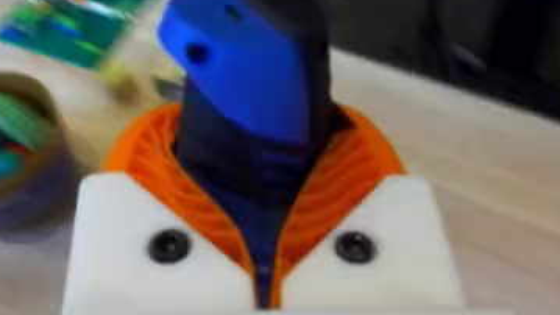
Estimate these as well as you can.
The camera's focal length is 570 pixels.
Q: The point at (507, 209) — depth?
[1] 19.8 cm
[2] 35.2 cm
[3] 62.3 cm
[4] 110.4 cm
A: [3] 62.3 cm
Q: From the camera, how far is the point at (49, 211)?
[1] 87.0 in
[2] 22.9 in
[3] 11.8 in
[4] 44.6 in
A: [2] 22.9 in
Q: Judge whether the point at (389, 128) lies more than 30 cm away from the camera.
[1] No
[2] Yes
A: [2] Yes
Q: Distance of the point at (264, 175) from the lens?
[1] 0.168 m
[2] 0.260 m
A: [1] 0.168 m
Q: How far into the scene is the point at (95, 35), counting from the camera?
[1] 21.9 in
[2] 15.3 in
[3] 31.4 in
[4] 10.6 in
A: [3] 31.4 in
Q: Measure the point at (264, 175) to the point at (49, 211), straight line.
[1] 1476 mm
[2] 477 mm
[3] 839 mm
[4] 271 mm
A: [2] 477 mm
